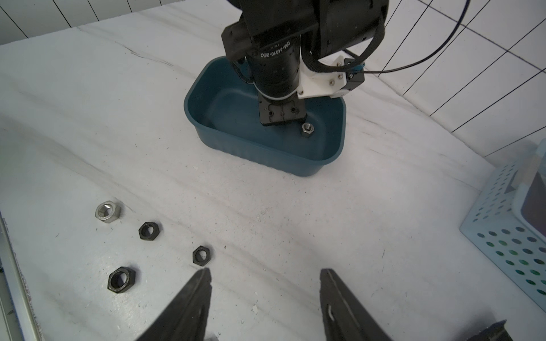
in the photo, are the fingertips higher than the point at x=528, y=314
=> yes
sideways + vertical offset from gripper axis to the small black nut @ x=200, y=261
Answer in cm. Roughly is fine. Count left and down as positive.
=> [9, 12]
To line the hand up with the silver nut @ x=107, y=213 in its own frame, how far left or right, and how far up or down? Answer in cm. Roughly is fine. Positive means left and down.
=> [22, 8]
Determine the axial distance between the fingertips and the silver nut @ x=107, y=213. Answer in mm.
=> 143
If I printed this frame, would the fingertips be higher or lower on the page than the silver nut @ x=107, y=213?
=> lower
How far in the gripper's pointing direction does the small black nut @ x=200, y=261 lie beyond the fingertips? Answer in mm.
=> 108
